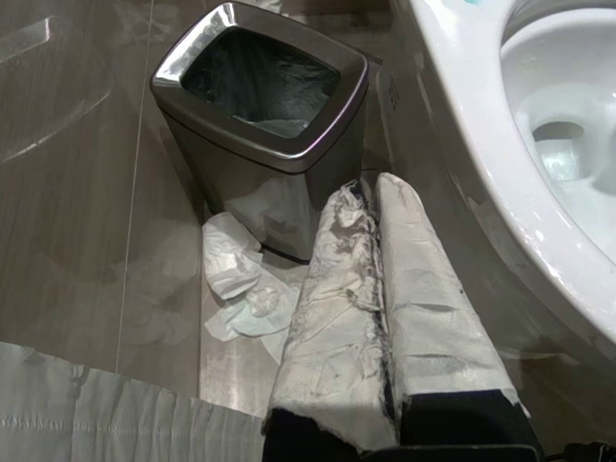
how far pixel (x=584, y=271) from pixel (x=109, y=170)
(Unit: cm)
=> approx 44.3 cm
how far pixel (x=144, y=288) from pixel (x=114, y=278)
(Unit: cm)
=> approx 8.4 cm
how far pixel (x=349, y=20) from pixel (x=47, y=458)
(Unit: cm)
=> approx 106.9 cm
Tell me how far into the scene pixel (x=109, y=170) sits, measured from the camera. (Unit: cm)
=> Approximately 53.1 cm.
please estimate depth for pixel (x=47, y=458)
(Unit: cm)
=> It's 19.1 cm away.
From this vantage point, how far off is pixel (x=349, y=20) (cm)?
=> 109.8 cm or so.
